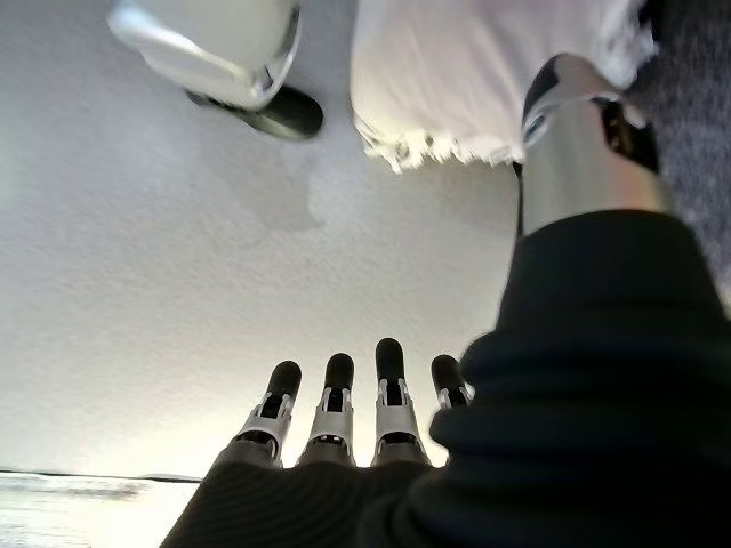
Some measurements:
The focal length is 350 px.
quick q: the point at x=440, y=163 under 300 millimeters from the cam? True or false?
False
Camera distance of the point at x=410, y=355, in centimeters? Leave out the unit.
65.9
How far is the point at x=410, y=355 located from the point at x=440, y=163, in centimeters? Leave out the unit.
34.5
